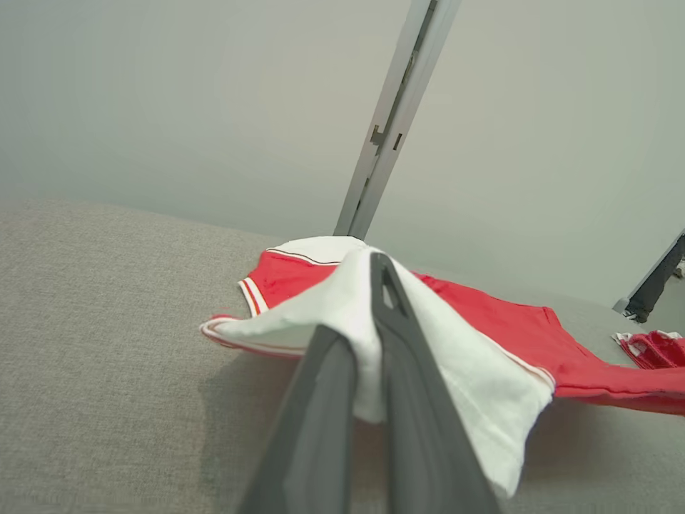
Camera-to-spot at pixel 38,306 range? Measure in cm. 27.1 centimeters
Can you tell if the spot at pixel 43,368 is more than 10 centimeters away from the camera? yes
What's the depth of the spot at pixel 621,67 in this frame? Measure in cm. 67.7 centimeters
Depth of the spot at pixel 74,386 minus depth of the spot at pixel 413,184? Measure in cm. -52.9 centimeters
